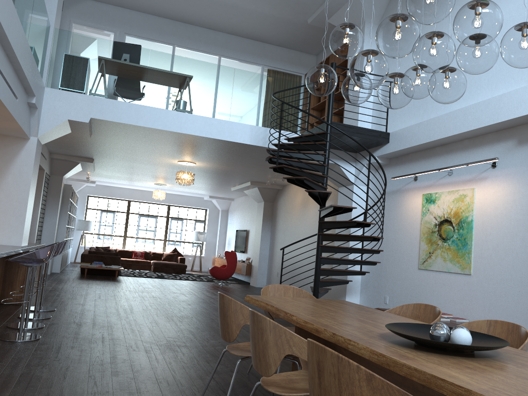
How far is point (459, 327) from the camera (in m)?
2.313
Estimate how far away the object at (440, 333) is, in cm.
233.1
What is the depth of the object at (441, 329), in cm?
242.3
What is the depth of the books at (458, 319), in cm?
600.3
